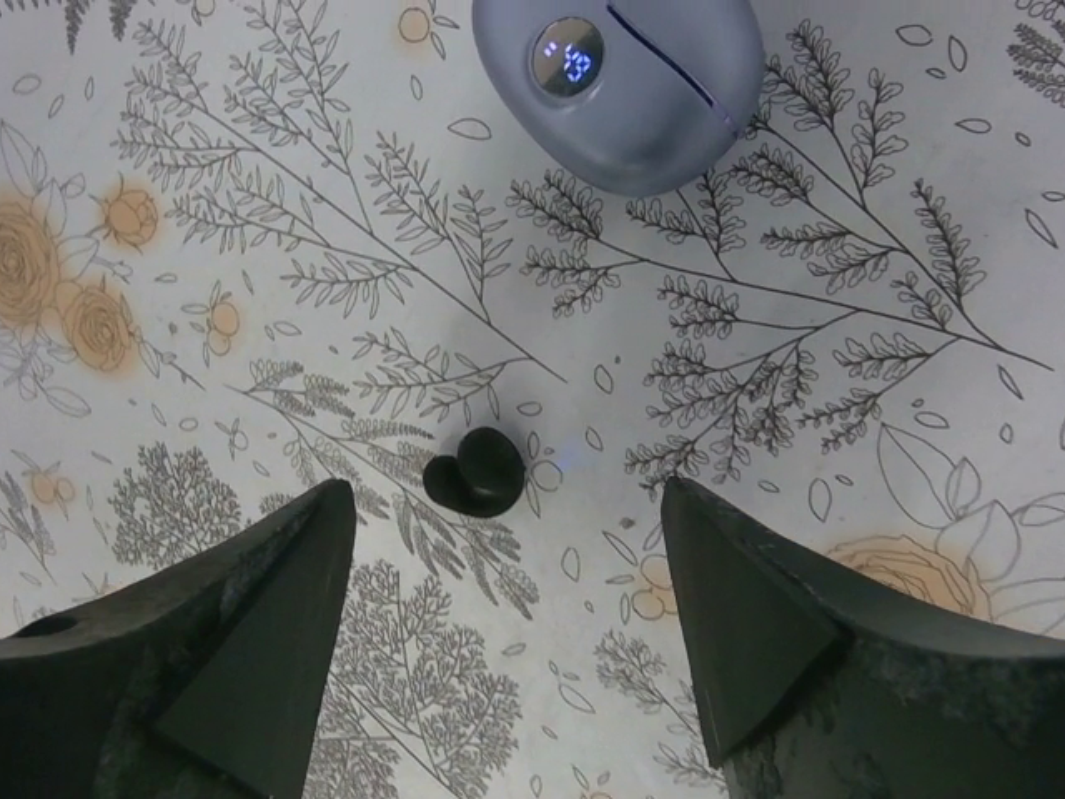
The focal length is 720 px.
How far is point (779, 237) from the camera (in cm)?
15.7
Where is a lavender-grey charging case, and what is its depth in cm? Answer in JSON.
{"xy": [624, 75], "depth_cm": 13.7}
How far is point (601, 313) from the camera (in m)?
0.173
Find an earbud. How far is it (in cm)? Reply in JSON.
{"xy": [471, 478], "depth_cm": 18.0}
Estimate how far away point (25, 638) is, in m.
0.071
